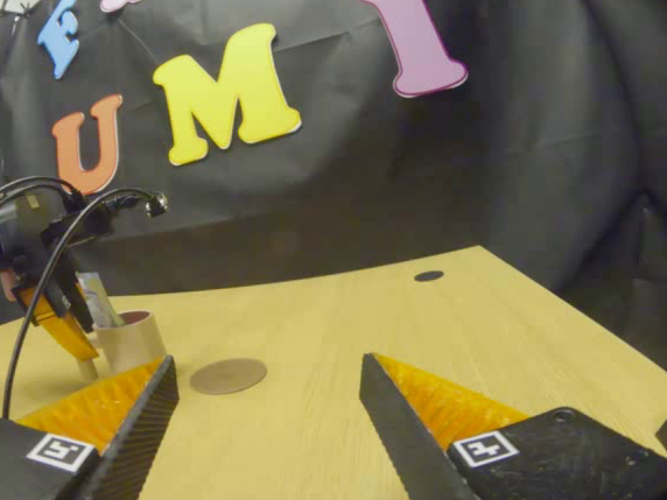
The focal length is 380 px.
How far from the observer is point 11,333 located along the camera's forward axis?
2.078 ft

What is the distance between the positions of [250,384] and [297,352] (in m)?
0.086

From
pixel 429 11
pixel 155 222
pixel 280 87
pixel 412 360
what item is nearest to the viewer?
pixel 412 360

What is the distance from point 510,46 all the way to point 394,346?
0.659 meters

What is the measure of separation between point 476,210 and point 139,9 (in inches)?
43.96

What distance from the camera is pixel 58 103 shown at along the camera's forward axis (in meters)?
0.908

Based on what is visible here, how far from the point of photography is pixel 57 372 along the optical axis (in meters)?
0.424

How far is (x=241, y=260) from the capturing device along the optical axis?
0.842 meters

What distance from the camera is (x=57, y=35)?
0.870 meters

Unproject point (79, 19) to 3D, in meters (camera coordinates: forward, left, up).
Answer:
(0.839, 0.865, 0.899)

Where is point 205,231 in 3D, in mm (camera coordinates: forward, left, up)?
(839, 297, 45)

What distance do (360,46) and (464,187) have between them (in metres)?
0.384

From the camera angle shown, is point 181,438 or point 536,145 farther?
point 536,145

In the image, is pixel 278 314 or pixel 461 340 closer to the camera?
pixel 461 340

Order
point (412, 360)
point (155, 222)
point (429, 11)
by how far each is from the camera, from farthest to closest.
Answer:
1. point (155, 222)
2. point (429, 11)
3. point (412, 360)

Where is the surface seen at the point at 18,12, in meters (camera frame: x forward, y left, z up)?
(0.894, 1.416, 1.199)

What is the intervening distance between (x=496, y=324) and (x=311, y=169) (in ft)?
1.663

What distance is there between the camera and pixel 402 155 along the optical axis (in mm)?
703

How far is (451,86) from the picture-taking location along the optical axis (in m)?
0.628

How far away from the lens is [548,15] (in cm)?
53.3

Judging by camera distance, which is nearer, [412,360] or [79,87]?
[412,360]

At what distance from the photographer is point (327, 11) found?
0.662m

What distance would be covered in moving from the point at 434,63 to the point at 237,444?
73.4cm
